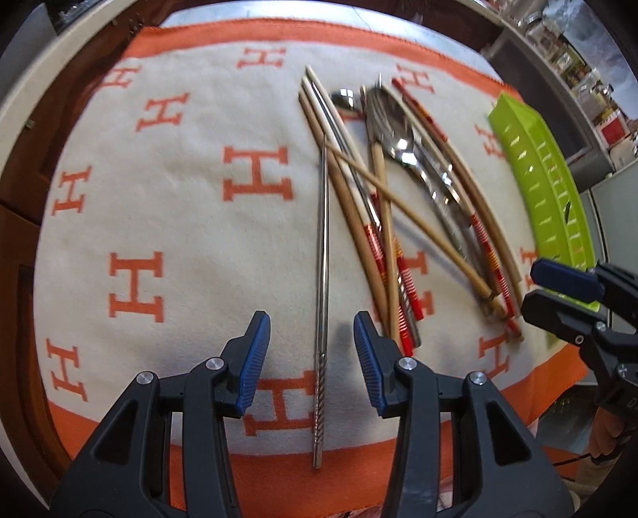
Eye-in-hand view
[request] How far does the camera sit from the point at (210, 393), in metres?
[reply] 0.055
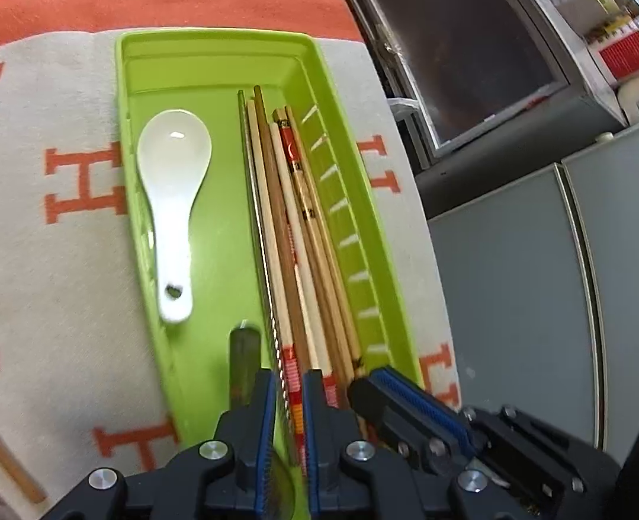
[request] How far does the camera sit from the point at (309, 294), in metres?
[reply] 0.189
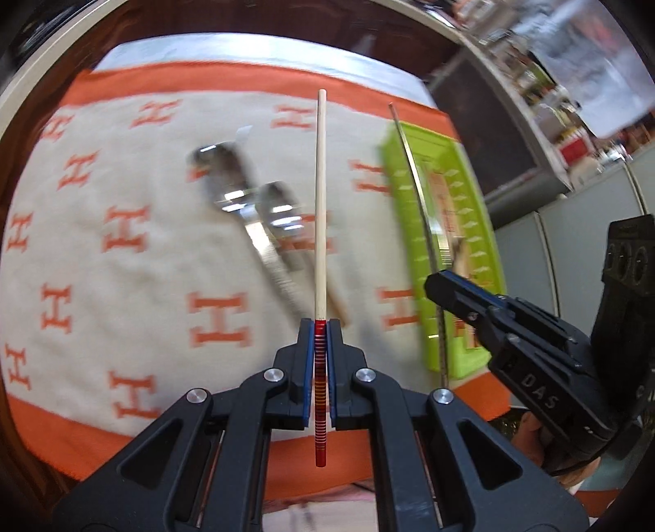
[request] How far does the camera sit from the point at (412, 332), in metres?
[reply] 0.231
